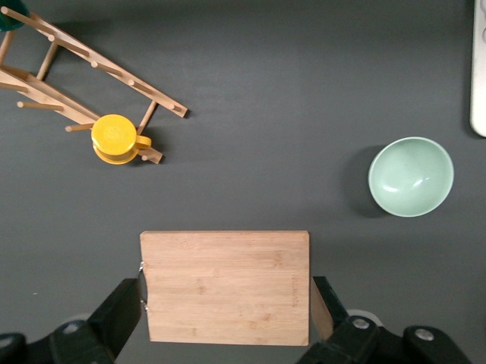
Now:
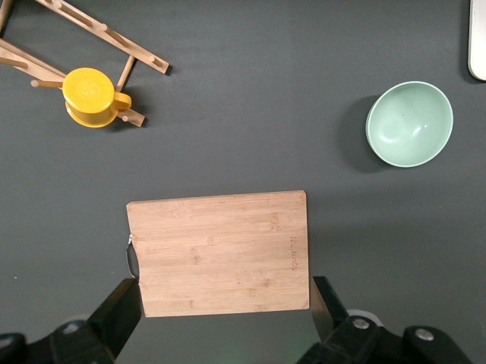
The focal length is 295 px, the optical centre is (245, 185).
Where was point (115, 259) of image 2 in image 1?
hidden
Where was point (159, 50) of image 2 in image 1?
[179, 96]
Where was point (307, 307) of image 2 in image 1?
[306, 344]
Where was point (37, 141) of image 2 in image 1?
[65, 171]
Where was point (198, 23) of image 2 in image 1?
[216, 73]
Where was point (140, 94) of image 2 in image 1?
[160, 134]
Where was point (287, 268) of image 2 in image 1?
[288, 305]
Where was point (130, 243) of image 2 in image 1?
[141, 270]
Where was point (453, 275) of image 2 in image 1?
[455, 324]
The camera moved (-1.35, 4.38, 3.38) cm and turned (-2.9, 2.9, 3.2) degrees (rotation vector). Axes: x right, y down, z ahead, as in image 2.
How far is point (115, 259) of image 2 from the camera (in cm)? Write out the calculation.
In image 1: hidden, so can't triangulate
Depth ≈ 57.6 cm
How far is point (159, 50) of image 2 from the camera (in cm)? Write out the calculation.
In image 1: (179, 96)
Lens distortion: small
With the camera's turn undone = (179, 96) rotated by (2.9, -2.9, -3.2) degrees = (156, 83)
Parallax in y = 83 - 50 = 33 px
Pixels from centre = 83 - 185 = -102 px
Depth = (focal length · move down - pixels from centre · move ahead) / parallax = (295 · 4.38 - (-102) · 3.38) / 33 = (1292.1 - (-344.76)) / 33 = 1636.86 / 33 = 49.6 cm
